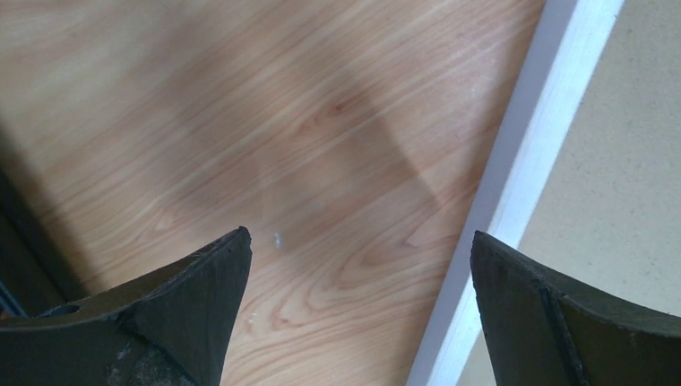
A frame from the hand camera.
I'm trying to figure out how much farther back the surface at [38, 252] is than the surface at [566, 290]. Any idea?
Around 7.0 centimeters
I'm trying to figure out how much farther back the surface at [35, 181] is than the surface at [168, 297]. Any idea?
Around 7.2 centimeters
I'm trying to figure out how much farther back the surface at [39, 121] is than the surface at [561, 325]. Any idea?
Around 7.0 centimeters
So how far away from us is the surface at [261, 179] in this picture?
Around 16.1 centimeters
Checking: how far is the surface at [261, 179] from the surface at [561, 325]?
Around 11.9 centimeters
Next, the distance between the surface at [35, 181] and the surface at [38, 252].
Around 2.8 centimeters
